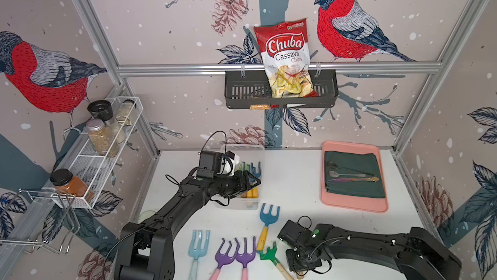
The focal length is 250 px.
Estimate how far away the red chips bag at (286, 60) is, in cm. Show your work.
True size ≈ 24.2 cm
Edges: (280, 22), (291, 97)
Size in pixels = √((291 − 280)² + (97 − 22)²) = 76 px
Depth = focal length × true size ÷ size in pixels = 250 × 24.2 ÷ 76 = 79.6 cm
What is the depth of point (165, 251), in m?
0.466
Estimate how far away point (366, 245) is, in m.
0.530
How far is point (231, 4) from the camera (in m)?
0.819
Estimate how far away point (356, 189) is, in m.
1.072
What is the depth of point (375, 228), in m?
0.968
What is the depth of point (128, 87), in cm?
100.5
